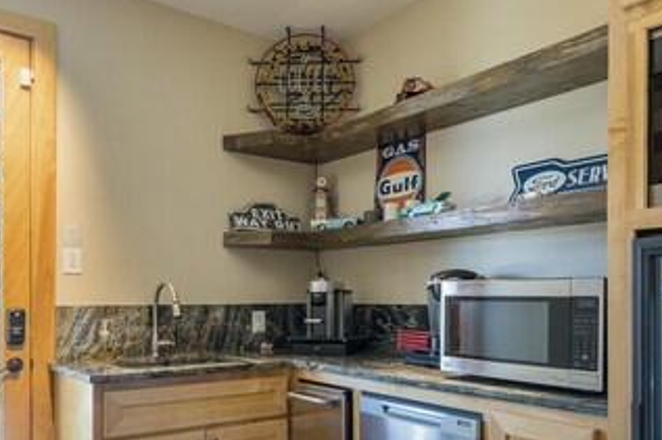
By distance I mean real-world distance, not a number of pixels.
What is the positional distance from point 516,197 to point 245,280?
164cm

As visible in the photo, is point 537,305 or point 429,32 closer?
point 537,305

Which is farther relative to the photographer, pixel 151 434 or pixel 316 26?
pixel 316 26

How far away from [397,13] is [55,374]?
2.49m

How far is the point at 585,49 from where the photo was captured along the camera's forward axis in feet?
6.93

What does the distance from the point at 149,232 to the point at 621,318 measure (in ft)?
7.68

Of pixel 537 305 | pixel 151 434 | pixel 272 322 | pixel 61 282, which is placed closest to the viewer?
pixel 537 305

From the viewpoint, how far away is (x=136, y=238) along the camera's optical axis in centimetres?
307

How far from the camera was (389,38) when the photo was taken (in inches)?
133

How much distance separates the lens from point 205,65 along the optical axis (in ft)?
11.2

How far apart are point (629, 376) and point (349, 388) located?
4.06 ft

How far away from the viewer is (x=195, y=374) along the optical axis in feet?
8.17

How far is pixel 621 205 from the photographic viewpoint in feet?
4.97

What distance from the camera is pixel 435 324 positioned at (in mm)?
2532

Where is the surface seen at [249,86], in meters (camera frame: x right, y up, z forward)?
(-0.46, 0.74, 3.58)

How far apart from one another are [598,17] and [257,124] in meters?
1.89

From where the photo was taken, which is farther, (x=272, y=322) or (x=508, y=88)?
(x=272, y=322)

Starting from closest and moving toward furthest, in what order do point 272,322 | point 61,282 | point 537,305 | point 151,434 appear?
1. point 537,305
2. point 151,434
3. point 61,282
4. point 272,322

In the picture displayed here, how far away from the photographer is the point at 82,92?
3.01m

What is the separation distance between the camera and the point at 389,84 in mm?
3355

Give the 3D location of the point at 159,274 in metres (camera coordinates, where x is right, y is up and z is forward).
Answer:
(-0.89, -0.30, 3.12)

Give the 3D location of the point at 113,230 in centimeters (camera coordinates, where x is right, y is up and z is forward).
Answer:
(-107, -7, 301)

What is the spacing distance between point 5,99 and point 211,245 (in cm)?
117
